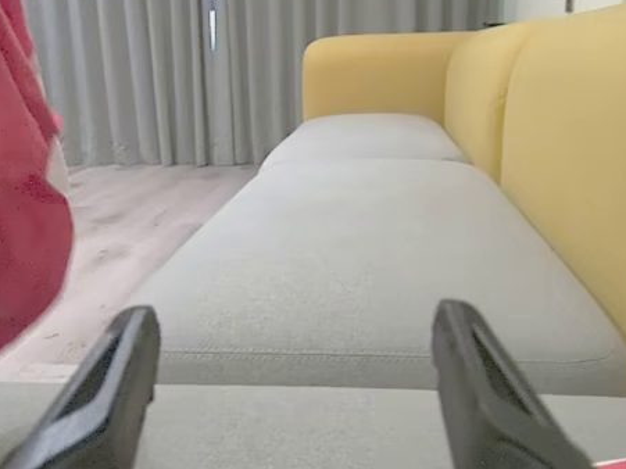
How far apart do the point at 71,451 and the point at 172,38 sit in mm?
3933

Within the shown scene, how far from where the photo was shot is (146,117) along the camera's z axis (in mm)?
3890

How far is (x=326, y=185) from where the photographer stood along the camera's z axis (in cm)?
129.2

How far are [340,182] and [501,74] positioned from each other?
24.61 inches

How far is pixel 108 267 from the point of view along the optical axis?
2073 millimetres

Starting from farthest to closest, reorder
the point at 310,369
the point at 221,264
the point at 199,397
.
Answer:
the point at 221,264 > the point at 310,369 > the point at 199,397

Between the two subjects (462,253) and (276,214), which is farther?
(276,214)

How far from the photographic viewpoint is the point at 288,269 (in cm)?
81.7

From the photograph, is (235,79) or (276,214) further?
(235,79)

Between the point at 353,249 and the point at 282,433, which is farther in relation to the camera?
the point at 353,249

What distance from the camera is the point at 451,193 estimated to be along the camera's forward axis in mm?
1256

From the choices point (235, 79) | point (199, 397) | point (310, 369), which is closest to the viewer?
point (199, 397)

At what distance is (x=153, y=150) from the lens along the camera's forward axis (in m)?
3.929

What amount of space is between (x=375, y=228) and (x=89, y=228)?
5.811ft

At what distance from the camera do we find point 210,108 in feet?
12.635

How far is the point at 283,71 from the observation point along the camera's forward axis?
3.769m

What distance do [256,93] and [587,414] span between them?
3487mm

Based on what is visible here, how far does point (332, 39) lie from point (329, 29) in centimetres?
77.6

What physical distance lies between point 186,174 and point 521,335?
309.3 cm

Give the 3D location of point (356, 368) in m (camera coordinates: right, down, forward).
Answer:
(0.042, 0.132, 0.670)

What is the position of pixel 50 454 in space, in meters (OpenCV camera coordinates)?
(-0.031, 0.026, 0.079)

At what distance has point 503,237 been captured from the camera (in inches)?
38.69

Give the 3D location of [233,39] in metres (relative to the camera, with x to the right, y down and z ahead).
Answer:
(-0.431, -1.054, 3.756)
